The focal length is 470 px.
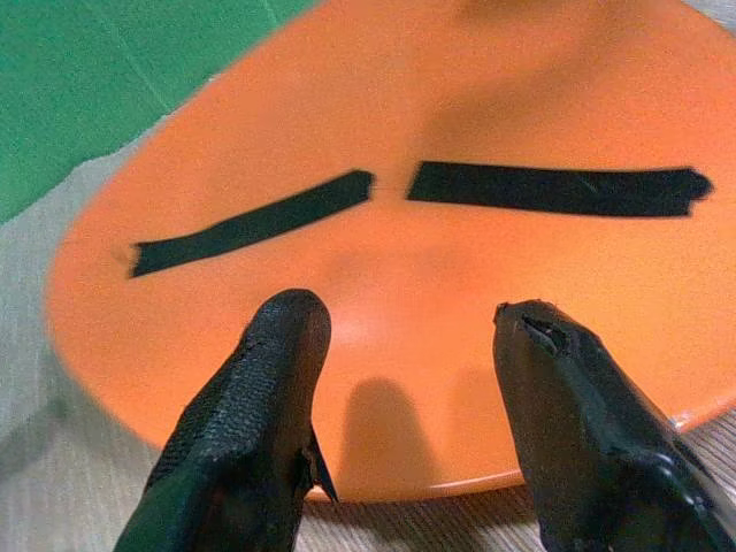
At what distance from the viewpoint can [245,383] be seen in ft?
0.22

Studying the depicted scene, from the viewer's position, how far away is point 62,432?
159 mm

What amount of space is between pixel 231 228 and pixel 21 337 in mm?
100

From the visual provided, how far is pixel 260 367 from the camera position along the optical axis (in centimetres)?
7.0

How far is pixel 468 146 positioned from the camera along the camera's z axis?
0.534 feet

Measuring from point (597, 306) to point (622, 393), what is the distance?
0.06 meters

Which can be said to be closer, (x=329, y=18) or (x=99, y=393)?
(x=99, y=393)

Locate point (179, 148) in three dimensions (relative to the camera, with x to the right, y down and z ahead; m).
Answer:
(-0.090, -0.060, 0.221)

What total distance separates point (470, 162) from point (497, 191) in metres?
0.02

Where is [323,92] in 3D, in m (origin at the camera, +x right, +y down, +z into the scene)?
(-0.021, -0.081, 0.208)

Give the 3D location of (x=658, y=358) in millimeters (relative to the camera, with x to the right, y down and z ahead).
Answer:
(64, 18, 103)

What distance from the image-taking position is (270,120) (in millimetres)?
221

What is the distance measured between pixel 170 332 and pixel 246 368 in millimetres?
108

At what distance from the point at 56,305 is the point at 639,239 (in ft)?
0.62

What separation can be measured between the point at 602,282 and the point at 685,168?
0.04m

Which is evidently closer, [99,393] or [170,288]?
[99,393]

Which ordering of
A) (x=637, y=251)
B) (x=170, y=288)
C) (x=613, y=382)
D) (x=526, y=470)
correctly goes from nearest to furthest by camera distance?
1. (x=613, y=382)
2. (x=526, y=470)
3. (x=637, y=251)
4. (x=170, y=288)

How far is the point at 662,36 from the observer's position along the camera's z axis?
0.15 m

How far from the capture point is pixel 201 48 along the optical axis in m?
0.27

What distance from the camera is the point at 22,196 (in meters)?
0.26

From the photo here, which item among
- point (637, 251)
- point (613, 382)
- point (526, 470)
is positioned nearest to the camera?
point (613, 382)

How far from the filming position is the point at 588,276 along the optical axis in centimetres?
12.2
